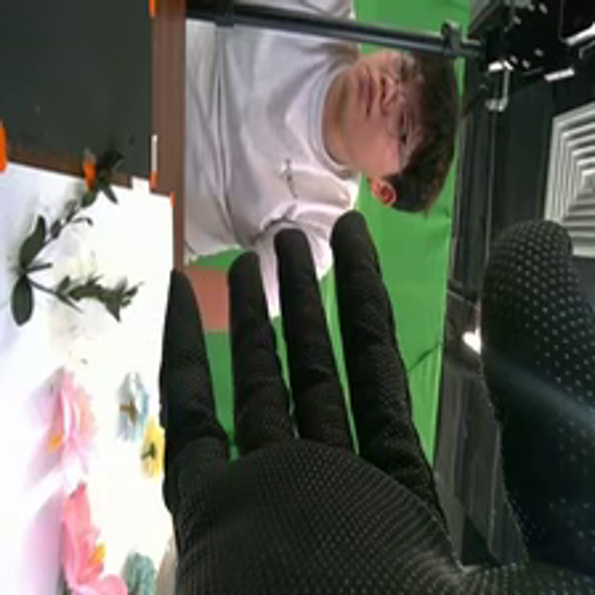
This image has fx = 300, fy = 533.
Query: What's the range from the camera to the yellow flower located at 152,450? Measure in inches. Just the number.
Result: 14.0
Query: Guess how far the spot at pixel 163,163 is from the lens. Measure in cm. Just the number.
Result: 39.0
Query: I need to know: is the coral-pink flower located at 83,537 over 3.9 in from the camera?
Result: yes
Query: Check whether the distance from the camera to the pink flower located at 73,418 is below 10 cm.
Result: no
